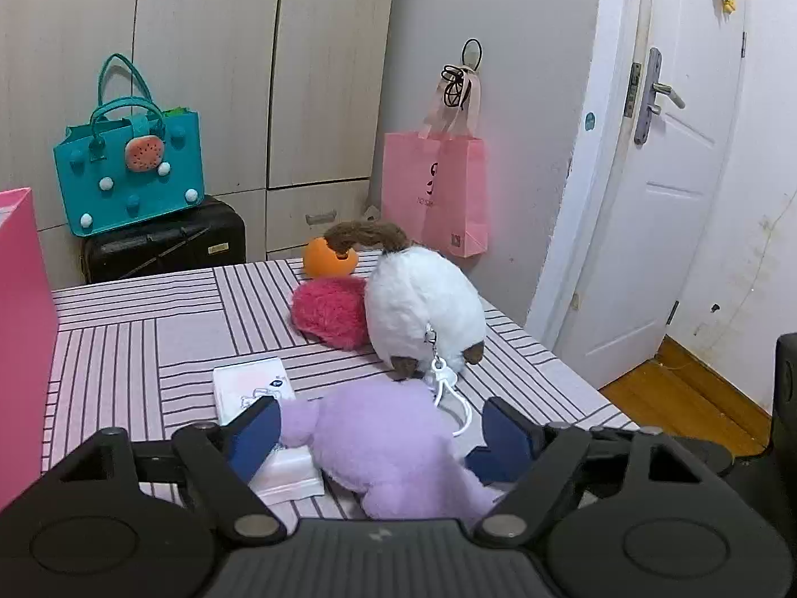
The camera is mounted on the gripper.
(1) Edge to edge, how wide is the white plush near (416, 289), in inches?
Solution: approx. 2.9 inches
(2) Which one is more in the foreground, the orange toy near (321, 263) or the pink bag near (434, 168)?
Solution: the orange toy
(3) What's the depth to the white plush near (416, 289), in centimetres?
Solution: approx. 24.1 centimetres
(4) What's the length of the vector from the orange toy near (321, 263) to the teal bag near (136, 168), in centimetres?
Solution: approx. 54.3 centimetres
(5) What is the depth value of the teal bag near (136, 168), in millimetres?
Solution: approx. 659 millimetres
